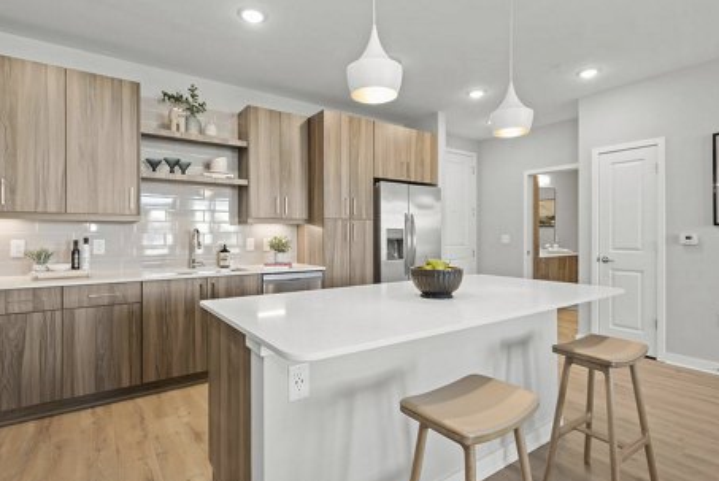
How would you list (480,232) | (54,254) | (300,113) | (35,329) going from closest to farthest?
(35,329)
(54,254)
(300,113)
(480,232)

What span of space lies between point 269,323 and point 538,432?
1804 mm

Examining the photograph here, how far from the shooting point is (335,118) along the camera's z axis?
154 inches

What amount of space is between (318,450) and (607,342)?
149 centimetres

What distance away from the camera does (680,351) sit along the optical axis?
359cm

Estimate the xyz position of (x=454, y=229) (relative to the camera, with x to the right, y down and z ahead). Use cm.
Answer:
(139, -16, 578)

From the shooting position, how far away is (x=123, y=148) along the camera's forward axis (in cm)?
308

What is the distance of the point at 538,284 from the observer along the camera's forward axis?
240cm

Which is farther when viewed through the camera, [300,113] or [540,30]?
[300,113]

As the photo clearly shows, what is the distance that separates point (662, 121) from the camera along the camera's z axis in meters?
3.67

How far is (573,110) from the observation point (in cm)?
464

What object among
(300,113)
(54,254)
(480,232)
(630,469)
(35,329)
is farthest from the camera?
(480,232)

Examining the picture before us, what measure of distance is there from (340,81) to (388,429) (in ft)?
10.5

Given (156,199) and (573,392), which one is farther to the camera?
(156,199)

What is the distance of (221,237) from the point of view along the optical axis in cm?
383

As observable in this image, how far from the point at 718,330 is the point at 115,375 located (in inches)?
190

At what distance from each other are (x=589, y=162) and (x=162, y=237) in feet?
14.2

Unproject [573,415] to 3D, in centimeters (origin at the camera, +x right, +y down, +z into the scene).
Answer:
(140, 114, 259)

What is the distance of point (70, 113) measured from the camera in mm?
2877

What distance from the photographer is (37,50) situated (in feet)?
9.86

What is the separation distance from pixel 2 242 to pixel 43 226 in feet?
0.87

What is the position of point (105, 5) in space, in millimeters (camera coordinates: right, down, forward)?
(-1624, -1504, 2553)
